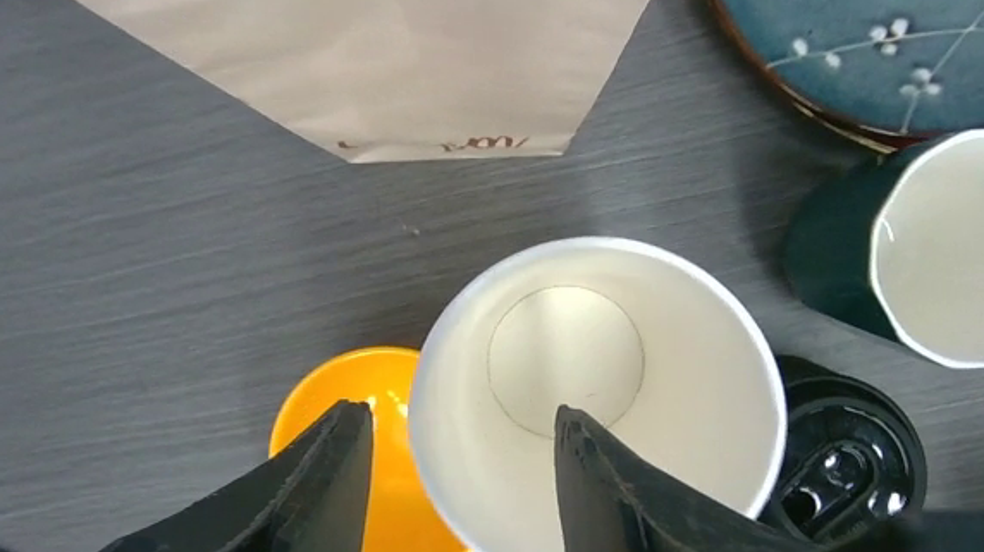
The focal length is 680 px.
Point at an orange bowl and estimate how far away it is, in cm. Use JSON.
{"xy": [412, 544], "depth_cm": 32.8}
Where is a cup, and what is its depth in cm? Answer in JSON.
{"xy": [905, 250], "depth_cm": 30.5}
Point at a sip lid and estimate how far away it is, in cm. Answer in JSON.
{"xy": [855, 458], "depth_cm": 28.7}
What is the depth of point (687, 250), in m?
0.34
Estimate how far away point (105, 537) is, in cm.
38.5
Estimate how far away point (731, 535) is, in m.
0.07
